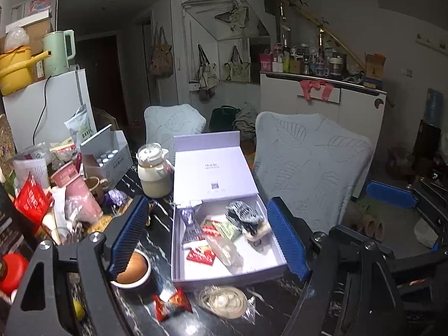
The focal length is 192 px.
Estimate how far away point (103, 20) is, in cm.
217.5
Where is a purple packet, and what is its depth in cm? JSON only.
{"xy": [190, 223], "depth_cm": 41.4}
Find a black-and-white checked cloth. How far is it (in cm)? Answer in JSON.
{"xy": [243, 215], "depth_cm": 39.6}
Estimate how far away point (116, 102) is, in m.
3.542
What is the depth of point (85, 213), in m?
0.412
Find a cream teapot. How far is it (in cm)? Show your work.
Pixel: (154, 176)
Edge pixels: (150, 143), (160, 198)
Size in the image = sqrt((160 - 150)^2 + (198 - 143)^2) = 56 px
True size: about 17.0 cm
Depth = focal length * true size / size in the image = 192 * 17.0 / 56 = 58.3 cm
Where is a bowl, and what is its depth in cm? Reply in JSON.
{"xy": [132, 271], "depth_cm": 28.0}
